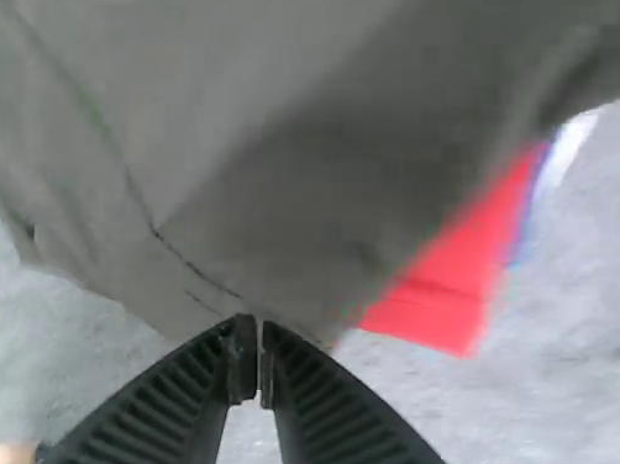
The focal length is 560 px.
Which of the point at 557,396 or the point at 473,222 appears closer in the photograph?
the point at 473,222

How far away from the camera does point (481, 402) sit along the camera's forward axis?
0.26 m

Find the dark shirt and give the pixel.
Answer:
(259, 107)

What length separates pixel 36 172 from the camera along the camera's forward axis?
19.7cm

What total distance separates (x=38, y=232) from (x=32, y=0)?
0.08m

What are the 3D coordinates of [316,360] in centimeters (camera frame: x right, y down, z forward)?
(0.1, 2.7, 11.5)

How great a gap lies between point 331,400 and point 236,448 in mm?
181

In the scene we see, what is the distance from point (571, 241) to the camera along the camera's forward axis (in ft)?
0.77

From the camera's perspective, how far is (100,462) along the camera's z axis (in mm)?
83

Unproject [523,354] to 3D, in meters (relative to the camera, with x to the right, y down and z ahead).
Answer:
(0.096, 0.055, 0.253)

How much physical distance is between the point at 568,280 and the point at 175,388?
0.19m

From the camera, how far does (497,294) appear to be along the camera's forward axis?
0.792ft

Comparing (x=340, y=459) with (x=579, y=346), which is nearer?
(x=340, y=459)

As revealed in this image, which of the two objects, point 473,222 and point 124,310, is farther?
point 124,310

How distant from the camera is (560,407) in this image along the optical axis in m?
0.27

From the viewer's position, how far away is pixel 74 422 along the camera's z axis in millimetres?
253

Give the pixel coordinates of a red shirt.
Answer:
(455, 280)

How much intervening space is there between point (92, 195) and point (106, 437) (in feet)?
0.42

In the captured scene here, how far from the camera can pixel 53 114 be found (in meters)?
0.19
